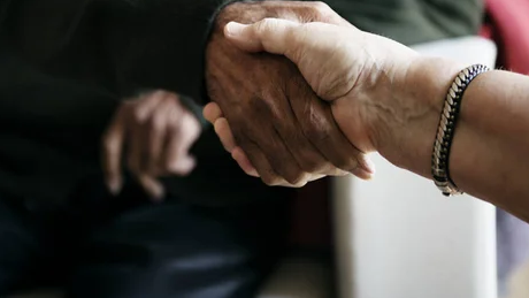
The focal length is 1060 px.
Sanity check: how long is the bracelet @ (x=449, y=129) really?
Best guess, 0.063m.
Distance of the bracelet @ (x=449, y=129) from the lens?
Looks like 0.536m.
